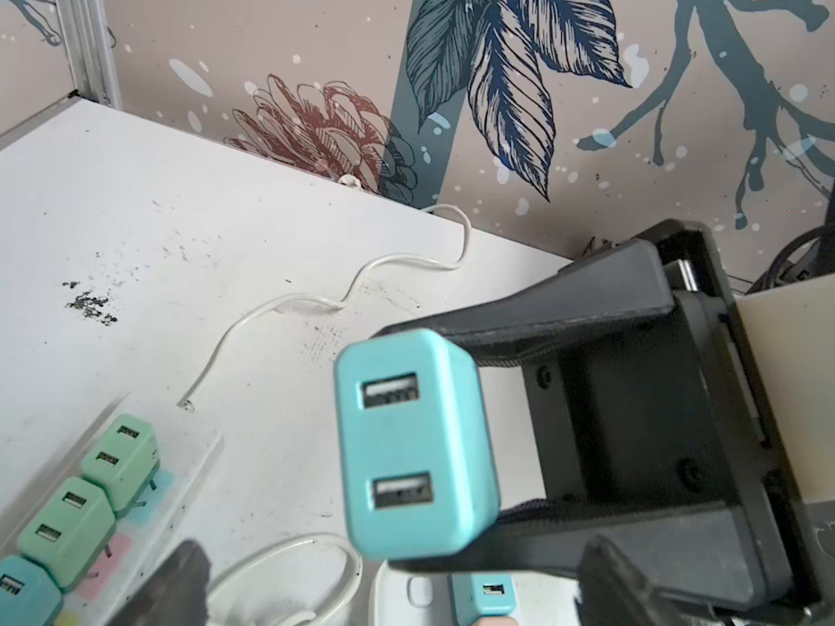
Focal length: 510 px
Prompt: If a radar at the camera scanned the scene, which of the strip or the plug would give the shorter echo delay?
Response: the plug

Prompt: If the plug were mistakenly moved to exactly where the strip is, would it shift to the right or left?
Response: left

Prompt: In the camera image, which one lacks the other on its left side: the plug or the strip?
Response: the strip

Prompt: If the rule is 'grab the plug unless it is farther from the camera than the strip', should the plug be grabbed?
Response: yes

